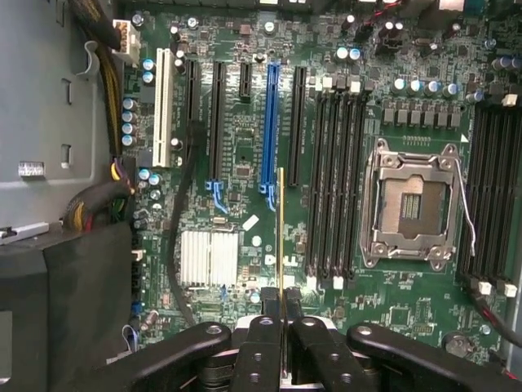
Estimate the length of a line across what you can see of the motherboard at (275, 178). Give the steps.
Physical size ≈ 29.5 cm
Opposite edges: (138, 176), (516, 182)
Size in the image = √((516 − 138)² + (182 − 176)²) = 378 px
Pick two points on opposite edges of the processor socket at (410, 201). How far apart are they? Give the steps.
Physical size ≈ 8.3 cm
Opposite edges: (406, 259), (414, 154)
Size in the image = √((414 − 406)² + (259 − 154)²) = 105 px
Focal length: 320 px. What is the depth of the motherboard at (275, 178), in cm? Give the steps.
Distance from the camera = focal length × physical size / size in the image = 320 × 29.5 / 378 = 25.0 cm
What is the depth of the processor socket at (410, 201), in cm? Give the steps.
Distance from the camera = focal length × physical size / size in the image = 320 × 8.3 / 105 = 25.3 cm
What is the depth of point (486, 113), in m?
0.247
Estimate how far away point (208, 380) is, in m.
0.094
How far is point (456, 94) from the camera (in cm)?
24.8
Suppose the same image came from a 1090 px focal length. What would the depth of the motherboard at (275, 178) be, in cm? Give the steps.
Distance from the camera = focal length × physical size / size in the image = 1090 × 29.5 / 378 = 85.1 cm
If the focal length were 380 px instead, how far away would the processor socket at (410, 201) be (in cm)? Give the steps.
Distance from the camera = focal length × physical size / size in the image = 380 × 8.3 / 105 = 30.0 cm
